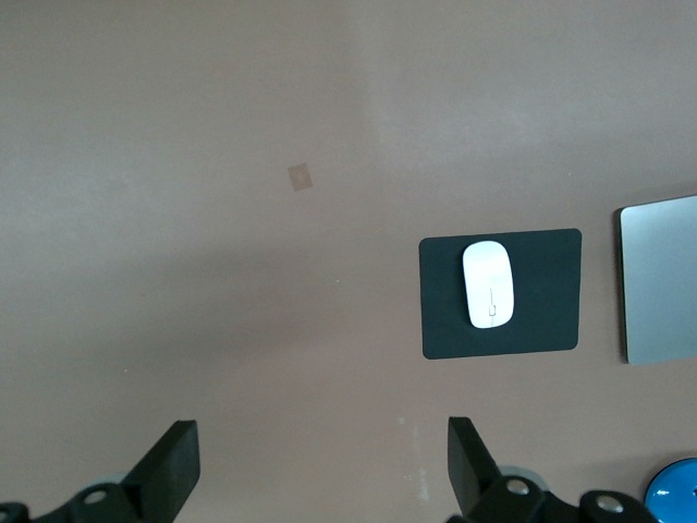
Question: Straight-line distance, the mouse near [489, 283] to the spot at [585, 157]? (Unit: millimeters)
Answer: I get 194 mm.

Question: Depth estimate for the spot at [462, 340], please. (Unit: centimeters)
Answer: The camera is 55.5 cm from the spot at [462, 340].

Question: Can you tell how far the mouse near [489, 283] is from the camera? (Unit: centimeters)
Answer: It's 52.3 cm away.

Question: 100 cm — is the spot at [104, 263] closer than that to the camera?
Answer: Yes.

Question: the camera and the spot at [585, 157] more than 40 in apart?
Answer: No.

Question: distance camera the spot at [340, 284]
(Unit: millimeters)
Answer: 540 mm or so.

